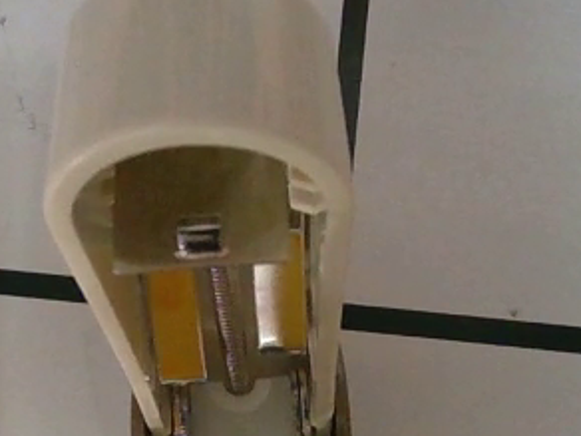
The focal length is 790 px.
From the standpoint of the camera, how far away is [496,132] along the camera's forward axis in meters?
0.125

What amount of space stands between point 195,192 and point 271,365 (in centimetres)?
3.2

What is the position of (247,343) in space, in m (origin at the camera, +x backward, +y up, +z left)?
(-0.081, -0.013, 0.005)

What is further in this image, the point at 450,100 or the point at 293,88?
the point at 450,100

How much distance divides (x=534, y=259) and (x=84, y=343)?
0.070 metres

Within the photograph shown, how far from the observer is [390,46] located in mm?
127

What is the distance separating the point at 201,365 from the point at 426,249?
5.3 cm

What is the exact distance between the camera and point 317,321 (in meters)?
0.075

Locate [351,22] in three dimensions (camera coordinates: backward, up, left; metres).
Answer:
(-0.128, 0.030, -0.009)

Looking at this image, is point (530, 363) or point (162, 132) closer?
point (162, 132)

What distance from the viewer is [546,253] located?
0.123 metres

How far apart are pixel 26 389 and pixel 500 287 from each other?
74 mm

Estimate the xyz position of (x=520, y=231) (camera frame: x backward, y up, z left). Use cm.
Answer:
(-12.3, -0.2, -3.5)

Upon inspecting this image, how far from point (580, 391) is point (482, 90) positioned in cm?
4.8

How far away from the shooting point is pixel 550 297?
0.400ft

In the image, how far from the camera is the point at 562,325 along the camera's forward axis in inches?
4.78

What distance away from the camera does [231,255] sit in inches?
2.47

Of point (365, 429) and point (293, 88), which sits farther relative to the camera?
point (365, 429)

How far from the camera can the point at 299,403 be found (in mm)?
88

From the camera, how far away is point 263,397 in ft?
0.290
